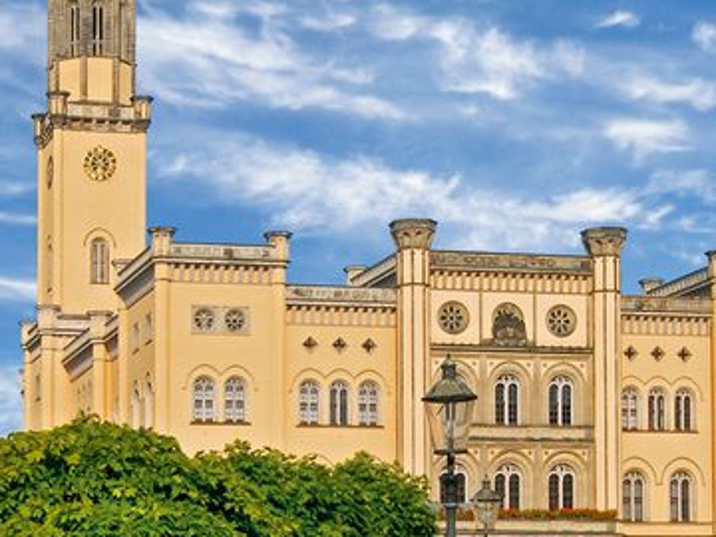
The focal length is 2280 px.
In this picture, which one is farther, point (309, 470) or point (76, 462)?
point (309, 470)

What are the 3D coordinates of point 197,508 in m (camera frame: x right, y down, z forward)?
(-2.56, 3.83, 36.45)

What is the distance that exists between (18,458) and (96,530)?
233 cm

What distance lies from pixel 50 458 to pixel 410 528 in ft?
54.3

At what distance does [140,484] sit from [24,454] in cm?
200

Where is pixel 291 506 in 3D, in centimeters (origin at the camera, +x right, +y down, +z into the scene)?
(-135, 482, 4622)

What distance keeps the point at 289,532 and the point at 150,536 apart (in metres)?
5.04

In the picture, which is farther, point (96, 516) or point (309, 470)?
point (309, 470)

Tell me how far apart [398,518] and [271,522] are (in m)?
13.2

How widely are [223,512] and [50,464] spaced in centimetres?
306

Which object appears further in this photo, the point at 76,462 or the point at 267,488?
the point at 267,488

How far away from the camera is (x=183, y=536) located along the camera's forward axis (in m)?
35.7

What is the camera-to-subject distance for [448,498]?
2805 centimetres

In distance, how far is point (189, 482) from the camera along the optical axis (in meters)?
36.8

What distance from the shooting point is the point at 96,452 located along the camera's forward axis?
36716 mm

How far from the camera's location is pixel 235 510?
125 ft

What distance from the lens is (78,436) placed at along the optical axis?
36.7 m

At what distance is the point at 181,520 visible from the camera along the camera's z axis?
3582cm

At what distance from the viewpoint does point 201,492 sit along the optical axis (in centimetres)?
3708

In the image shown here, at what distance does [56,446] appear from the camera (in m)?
36.6

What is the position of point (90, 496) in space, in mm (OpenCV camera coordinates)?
(-4257, 3624, 36235)
